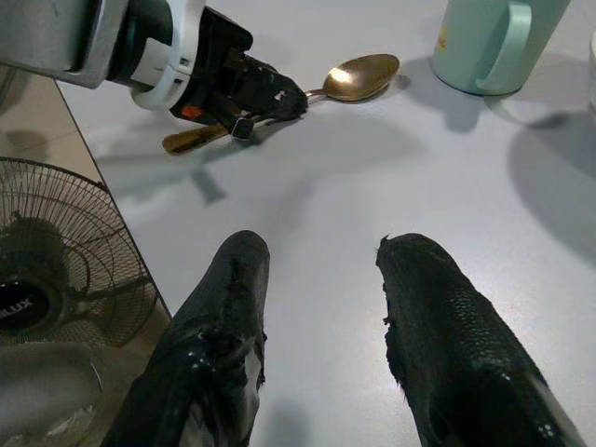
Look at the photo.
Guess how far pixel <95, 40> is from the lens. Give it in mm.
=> roughly 158 millimeters
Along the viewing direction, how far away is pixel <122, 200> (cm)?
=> roughly 24.3 centimeters
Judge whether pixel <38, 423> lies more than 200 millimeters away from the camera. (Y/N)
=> Y
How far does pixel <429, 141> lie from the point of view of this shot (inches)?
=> roughly 10.6 inches
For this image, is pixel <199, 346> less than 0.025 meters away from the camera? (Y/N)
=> N
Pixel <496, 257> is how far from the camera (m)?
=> roughly 0.211 meters
